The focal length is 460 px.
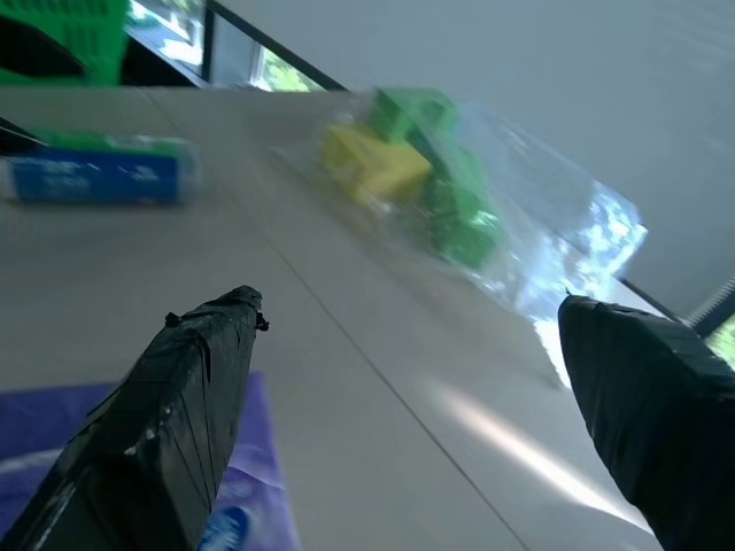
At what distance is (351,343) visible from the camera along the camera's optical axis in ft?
1.206

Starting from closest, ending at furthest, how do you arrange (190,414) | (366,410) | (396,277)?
1. (190,414)
2. (366,410)
3. (396,277)

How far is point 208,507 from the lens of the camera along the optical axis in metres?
0.073

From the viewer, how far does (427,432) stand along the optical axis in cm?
32.8

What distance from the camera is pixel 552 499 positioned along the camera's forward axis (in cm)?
31.5

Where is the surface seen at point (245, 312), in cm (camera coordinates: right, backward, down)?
(-2.4, -9.2, 0.8)

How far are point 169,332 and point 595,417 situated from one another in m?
0.078

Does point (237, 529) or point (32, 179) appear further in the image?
point (32, 179)

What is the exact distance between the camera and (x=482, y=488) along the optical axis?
30.7 cm

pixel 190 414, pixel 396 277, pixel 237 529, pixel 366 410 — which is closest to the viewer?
pixel 190 414

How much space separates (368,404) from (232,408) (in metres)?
0.255

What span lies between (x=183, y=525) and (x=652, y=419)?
71 mm

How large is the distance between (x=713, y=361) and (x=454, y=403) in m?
0.303

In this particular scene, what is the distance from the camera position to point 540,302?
1.488ft

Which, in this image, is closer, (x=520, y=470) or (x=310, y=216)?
(x=520, y=470)

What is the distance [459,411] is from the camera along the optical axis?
351mm

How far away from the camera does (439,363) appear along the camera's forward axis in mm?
382

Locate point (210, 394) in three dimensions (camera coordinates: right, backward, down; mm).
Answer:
(-24, -72, 19)

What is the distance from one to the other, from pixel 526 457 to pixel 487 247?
0.673ft

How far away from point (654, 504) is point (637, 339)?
0.084 feet

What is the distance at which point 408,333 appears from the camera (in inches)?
15.58

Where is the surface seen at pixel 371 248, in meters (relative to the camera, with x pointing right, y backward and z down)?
(0.010, -0.462, -0.027)

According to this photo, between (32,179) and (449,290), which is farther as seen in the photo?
(449,290)
